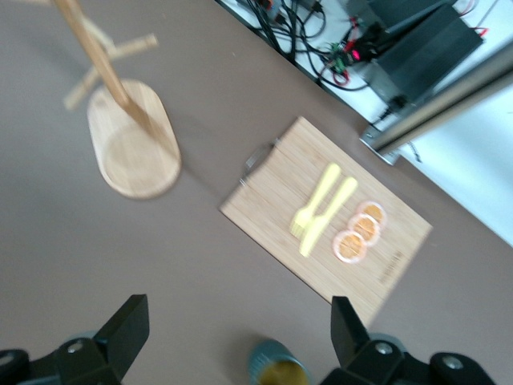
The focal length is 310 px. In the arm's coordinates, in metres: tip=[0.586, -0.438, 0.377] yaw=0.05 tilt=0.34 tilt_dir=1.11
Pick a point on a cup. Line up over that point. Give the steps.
Cup: pixel (273, 365)
Spot straight below the gripper: (217, 277)
Error right in the image ≈ 0.077 m
Error up in the image ≈ -0.119 m
Image right, in the arm's axes = (cos(yaw), sin(yaw)) = (cos(0.05), sin(0.05)) = (0.999, 0.050)
Image up, in the arm's axes = (-sin(yaw), cos(yaw)) = (-0.050, 0.999)
Move = error right × image right + error up × image up = 0.077 × (0.999, 0.050) + (-0.119) × (-0.050, 0.999) = (0.083, -0.115) m
Target = tip + move = (0.586, -0.438) + (0.083, -0.115) = (0.669, -0.553) m
Distance to move = √(0.083² + (-0.115)²) = 0.142 m
Lined up before the move (within 0.02 m)? 0.142 ≥ 0.02, so no
